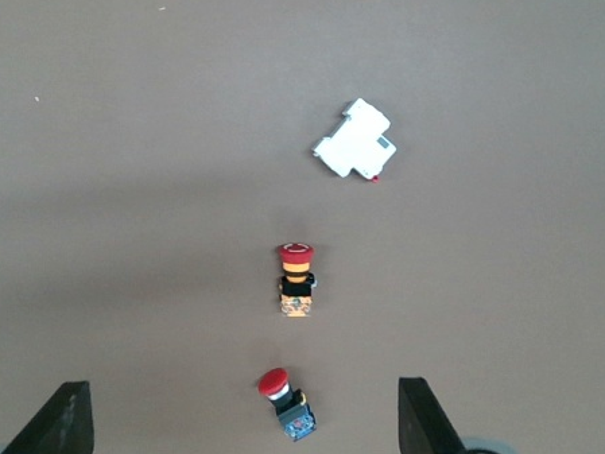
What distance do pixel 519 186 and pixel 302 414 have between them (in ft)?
1.190

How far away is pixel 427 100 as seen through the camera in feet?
1.907

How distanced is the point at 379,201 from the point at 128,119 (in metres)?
0.294

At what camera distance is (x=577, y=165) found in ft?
2.004

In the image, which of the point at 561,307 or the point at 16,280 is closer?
the point at 16,280

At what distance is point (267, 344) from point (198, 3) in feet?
1.281

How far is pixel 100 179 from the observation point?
0.565 m

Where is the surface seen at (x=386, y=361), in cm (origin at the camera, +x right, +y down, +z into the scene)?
(9.9, 16.0, 63.6)

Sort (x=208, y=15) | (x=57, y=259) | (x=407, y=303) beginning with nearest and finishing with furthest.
(x=208, y=15) → (x=57, y=259) → (x=407, y=303)

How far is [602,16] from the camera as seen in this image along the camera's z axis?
58.0 cm

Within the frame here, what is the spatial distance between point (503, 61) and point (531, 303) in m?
0.287

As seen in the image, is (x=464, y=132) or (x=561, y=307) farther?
(x=561, y=307)

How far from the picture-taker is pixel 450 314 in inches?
24.89

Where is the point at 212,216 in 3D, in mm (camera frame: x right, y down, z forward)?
(-102, -13, 584)

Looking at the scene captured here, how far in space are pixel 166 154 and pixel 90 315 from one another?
0.678 feet

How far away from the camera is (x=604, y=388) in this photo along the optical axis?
26.32 inches

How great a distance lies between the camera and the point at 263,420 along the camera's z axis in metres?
0.637

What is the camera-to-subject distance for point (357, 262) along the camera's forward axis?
610 mm

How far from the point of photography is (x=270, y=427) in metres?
0.639

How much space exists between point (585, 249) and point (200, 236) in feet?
1.487

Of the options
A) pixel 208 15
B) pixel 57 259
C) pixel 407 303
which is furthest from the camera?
pixel 407 303

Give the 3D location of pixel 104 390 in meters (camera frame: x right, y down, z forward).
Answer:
(-0.234, 0.192, 0.612)

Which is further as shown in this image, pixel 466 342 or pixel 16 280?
pixel 466 342
